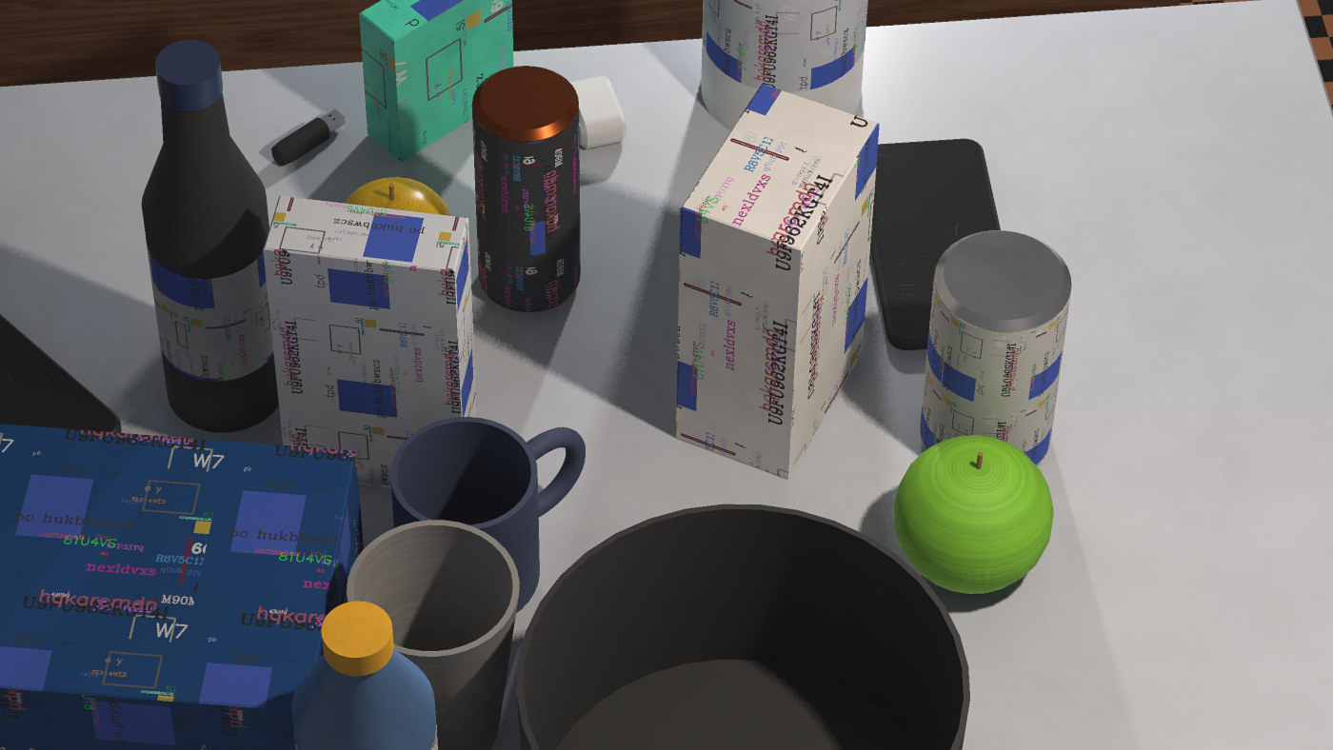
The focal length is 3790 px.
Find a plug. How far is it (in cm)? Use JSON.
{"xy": [599, 112], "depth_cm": 203.4}
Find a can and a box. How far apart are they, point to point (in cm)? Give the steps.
Can: pixel (527, 187), depth ≈ 189.0 cm
Box: pixel (428, 66), depth ≈ 200.0 cm
Difference in the image plane ≈ 9.0 cm
Depth difference = 200.0 - 189.0 = 11.0 cm
Total distance = √(difference in the image plane² + depth difference²) = √(9.0² + 11.0²) = 14.2 cm
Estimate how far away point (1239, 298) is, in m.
1.977
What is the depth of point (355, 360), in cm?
181.8
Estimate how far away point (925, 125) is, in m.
2.058
